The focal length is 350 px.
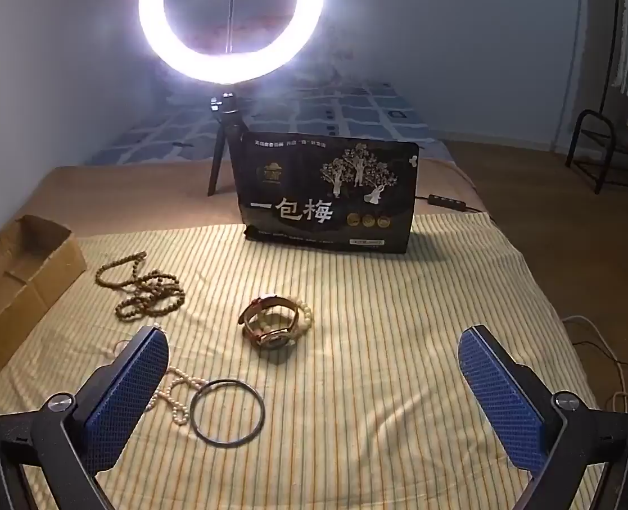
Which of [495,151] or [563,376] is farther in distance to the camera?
[495,151]

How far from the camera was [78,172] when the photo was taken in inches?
26.51

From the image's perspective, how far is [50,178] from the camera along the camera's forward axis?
63.9cm

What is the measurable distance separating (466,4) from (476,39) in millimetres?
192

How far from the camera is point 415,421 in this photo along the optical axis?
0.28 meters

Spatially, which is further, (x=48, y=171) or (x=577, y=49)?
(x=577, y=49)

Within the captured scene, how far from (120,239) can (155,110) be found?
35.84 inches

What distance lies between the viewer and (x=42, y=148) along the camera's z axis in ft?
2.03

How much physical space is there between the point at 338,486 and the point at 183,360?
0.647ft

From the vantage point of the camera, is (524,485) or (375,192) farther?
(375,192)

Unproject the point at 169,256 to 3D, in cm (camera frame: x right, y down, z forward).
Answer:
(-20.3, 0.4, 45.9)

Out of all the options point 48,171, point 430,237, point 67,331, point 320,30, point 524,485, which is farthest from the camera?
point 320,30

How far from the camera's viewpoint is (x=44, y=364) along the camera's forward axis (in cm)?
30.1

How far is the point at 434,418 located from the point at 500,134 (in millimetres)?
1886

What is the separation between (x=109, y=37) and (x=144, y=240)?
81.3 cm

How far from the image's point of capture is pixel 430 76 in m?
1.50

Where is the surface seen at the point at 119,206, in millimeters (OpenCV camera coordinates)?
(-363, -85, 569)

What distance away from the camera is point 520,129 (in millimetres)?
1653

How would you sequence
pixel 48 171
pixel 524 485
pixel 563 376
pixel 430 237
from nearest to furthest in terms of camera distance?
pixel 524 485, pixel 563 376, pixel 430 237, pixel 48 171

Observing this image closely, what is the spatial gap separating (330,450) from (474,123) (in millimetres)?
1857

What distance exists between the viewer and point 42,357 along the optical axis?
30.7 centimetres

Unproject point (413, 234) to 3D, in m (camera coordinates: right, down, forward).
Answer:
(0.147, -0.029, 0.495)

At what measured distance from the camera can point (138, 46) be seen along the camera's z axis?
96.5 cm
